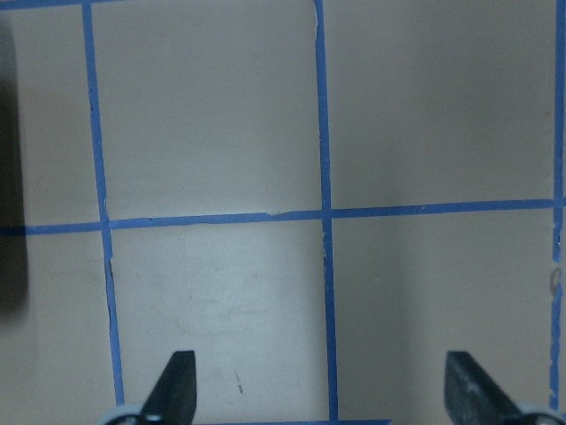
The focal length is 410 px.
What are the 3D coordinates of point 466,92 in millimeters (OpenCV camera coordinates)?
(186, -125, 421)

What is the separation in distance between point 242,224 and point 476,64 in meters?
0.292

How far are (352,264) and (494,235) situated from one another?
6.00 inches

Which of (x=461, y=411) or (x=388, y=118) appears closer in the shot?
(x=461, y=411)

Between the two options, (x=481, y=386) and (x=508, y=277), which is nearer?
(x=481, y=386)

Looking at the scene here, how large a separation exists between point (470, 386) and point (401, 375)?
356 mm

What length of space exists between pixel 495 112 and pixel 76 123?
439 mm

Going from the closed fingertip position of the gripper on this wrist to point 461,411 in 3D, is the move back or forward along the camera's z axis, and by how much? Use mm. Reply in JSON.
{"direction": "back", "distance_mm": 30}

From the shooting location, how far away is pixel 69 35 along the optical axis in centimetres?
42.9

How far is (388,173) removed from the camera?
43.1 centimetres

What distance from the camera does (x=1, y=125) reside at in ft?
1.441

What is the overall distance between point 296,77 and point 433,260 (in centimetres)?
24.1

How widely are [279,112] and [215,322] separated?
0.237 meters

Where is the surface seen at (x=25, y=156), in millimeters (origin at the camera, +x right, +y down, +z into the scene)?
(-281, -63, 441)

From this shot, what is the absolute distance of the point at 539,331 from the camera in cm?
44.0

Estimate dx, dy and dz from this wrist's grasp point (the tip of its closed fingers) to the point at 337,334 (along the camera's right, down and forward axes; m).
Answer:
(0.044, 0.073, 0.287)

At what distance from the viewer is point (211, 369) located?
17.92 inches

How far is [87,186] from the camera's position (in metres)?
0.442

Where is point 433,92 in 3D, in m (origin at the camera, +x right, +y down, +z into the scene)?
(0.153, -0.125, 0.422)

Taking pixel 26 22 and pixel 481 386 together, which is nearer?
pixel 481 386

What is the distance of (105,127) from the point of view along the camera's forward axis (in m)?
0.436

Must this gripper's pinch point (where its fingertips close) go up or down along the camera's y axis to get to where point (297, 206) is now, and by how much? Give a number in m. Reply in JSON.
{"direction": "up", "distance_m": 0.065}

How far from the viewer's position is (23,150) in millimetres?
441

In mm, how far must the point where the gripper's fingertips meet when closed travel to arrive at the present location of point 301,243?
281

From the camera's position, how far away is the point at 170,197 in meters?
0.440
